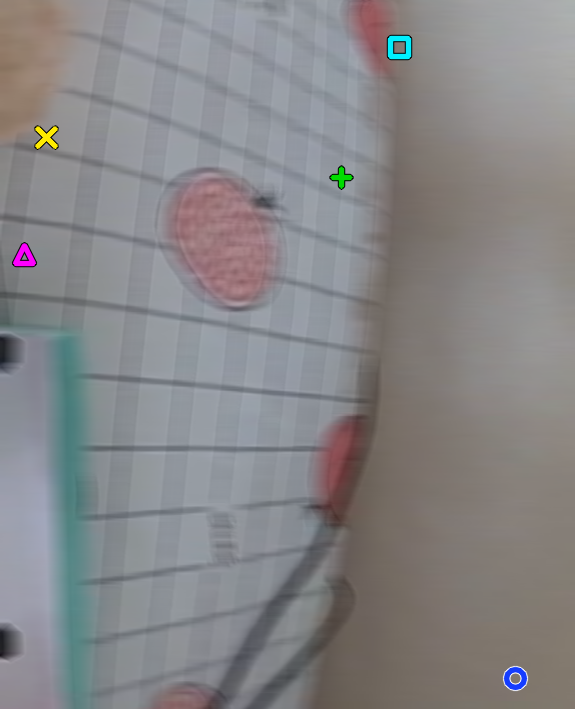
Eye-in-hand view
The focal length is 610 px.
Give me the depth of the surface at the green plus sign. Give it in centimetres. Approximately 34.6 cm
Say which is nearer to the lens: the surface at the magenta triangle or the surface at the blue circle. The surface at the magenta triangle
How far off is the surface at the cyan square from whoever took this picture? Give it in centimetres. Approximately 45.5 cm
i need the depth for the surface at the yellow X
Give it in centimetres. Approximately 21.3 cm
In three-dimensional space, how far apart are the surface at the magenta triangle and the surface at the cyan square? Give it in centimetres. Approximately 38.3 cm
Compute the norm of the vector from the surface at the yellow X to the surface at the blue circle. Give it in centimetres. Approximately 39.5 cm
